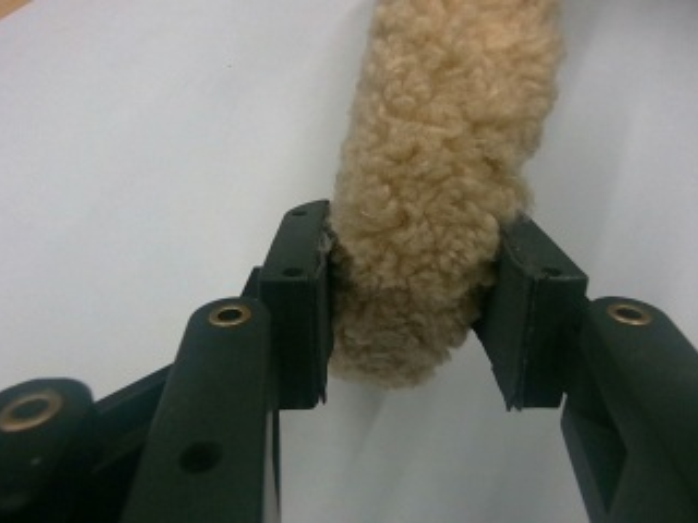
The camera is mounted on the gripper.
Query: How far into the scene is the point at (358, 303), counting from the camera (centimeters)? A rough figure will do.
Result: 10
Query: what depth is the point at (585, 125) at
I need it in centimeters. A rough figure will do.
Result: 22
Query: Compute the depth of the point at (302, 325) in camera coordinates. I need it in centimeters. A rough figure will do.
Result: 9
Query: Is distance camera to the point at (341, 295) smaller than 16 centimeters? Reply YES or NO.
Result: YES
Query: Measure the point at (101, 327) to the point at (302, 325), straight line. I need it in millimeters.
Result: 135
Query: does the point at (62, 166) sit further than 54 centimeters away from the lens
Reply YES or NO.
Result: NO
